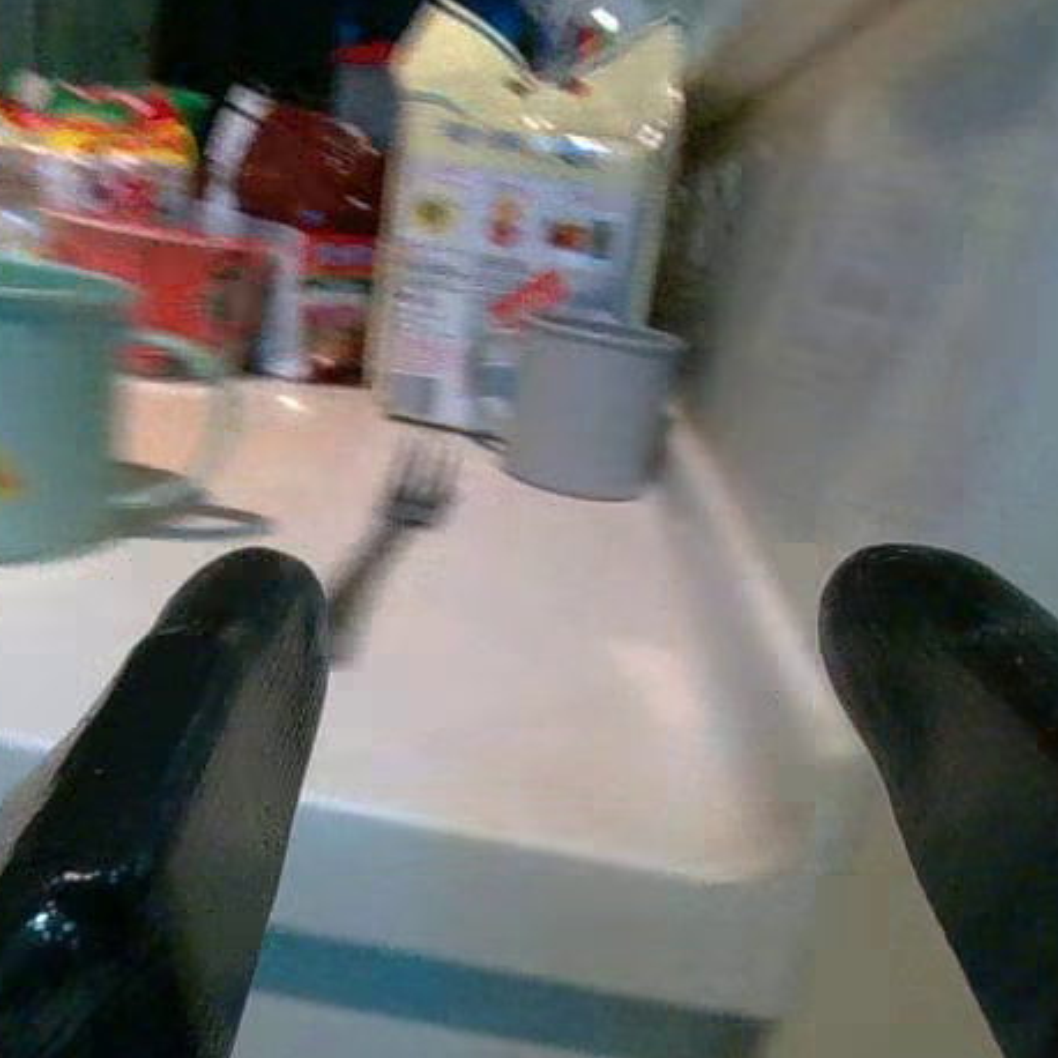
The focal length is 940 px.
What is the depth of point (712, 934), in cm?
19.5
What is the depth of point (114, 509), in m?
0.291
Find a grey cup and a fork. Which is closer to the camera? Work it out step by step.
Grey cup: at (583, 403), depth: about 45.2 cm
Fork: at (384, 516), depth: about 38.2 cm
Depths: 38.2 < 45.2
Closer: fork
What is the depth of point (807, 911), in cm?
18.9
